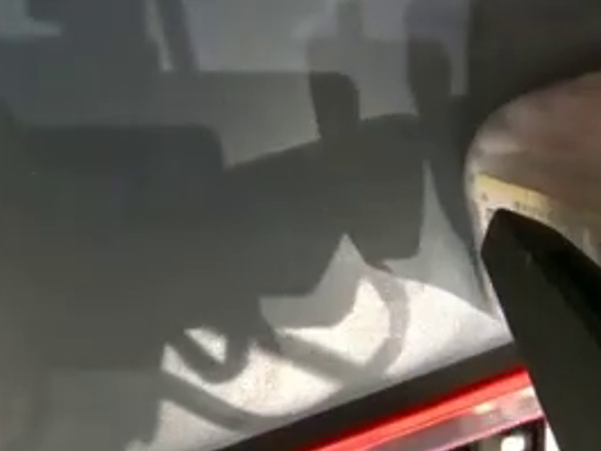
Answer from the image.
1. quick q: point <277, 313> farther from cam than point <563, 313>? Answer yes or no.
Yes
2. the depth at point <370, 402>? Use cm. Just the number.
18.4
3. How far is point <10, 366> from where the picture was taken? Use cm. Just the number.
16.2
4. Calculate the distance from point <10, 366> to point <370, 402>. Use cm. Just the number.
8.6
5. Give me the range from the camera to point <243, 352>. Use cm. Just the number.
17.2
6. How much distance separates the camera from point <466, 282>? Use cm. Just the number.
18.1
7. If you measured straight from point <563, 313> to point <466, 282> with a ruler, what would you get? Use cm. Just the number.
6.9
